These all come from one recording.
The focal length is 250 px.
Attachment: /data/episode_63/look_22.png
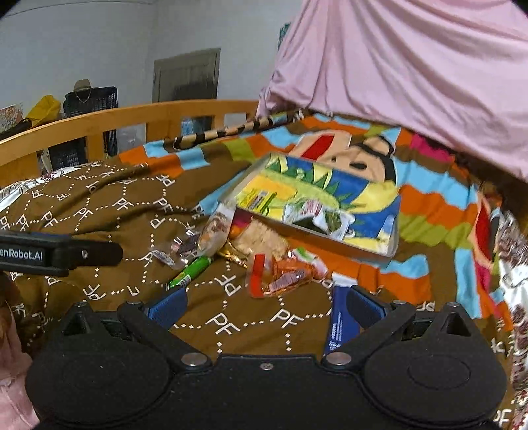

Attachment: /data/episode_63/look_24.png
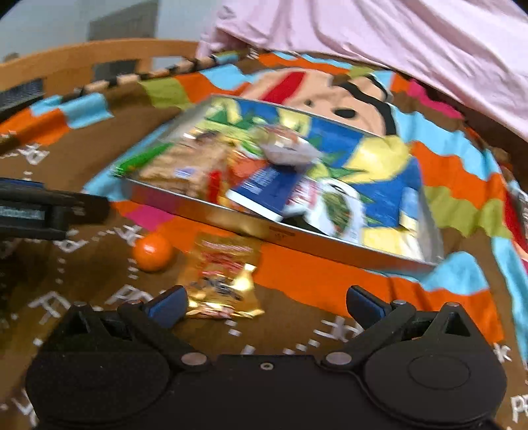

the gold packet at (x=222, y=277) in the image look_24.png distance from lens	18.1 centimetres.
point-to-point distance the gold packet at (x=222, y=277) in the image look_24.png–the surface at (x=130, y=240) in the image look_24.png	8.8 centimetres.
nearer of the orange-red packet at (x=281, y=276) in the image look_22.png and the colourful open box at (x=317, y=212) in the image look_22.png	The orange-red packet.
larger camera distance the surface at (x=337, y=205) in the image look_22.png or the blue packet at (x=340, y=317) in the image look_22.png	The surface at (x=337, y=205) in the image look_22.png.
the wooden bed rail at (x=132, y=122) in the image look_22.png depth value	55.1 centimetres.
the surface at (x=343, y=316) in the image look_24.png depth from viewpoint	17.3 centimetres.
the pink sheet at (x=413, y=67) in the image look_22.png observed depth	59.7 centimetres.
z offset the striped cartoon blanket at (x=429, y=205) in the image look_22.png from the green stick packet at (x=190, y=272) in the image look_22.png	17.1 centimetres.
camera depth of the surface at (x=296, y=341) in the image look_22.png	25.5 centimetres.
